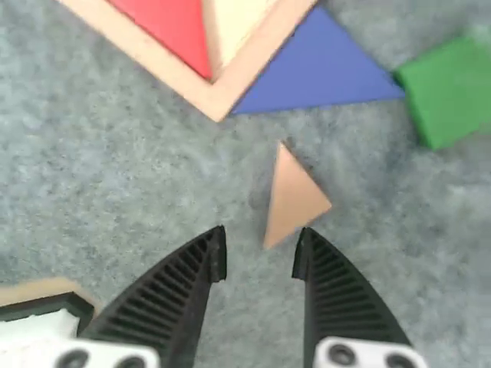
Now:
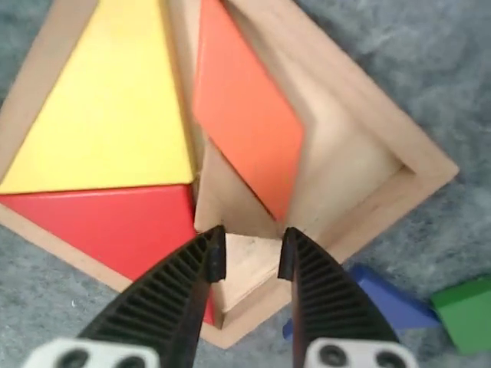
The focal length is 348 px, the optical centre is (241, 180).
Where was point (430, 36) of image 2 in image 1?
out of view
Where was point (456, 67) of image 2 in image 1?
out of view
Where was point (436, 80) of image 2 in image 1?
out of view
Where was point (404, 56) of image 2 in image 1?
out of view
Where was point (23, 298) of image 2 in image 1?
out of view
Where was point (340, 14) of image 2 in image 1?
out of view
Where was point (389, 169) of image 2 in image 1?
out of view
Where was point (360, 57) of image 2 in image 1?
out of view
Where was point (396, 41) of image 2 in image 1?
out of view
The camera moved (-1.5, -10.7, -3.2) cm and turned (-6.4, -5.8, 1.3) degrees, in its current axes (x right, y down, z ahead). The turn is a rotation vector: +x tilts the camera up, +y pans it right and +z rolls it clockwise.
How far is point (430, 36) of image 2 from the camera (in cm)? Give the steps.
In image 1: out of view, so can't triangulate
Estimated depth ≈ 10.6 cm
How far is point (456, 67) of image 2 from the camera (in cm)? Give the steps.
In image 1: out of view, so can't triangulate
Estimated depth ≈ 11.0 cm
